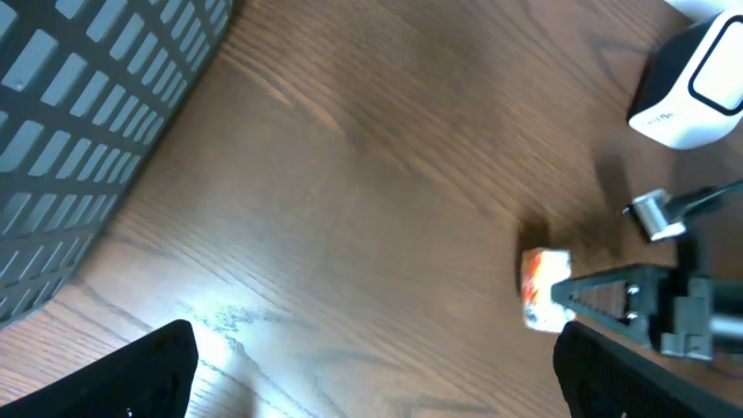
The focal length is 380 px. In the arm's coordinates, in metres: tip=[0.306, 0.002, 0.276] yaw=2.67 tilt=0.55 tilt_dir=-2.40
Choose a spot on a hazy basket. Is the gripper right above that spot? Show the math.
Hazy basket: pixel (80, 138)
Where the gripper would land: (313, 257)
Gap right in the image ≈ -0.142 m
Gap up in the image ≈ 0.080 m
Image right, in the arm's axes = (cos(yaw), sin(yaw)) = (cos(2.67), sin(2.67)) = (-0.891, 0.454)
Image up, in the arm's axes = (-sin(yaw), cos(yaw)) = (-0.454, -0.891)
Move = gap right · image right + gap up · image up = -0.142 · (-0.891, 0.454) + 0.080 · (-0.454, -0.891) = (0.090, -0.136) m
Target = tip + move = (0.306, 0.002) + (0.090, -0.136) = (0.396, -0.134) m
Length of the move = √(0.090² + (-0.136)²) = 0.163 m
Lined up (within 0.02 m)? 0.163 ≥ 0.02, so no
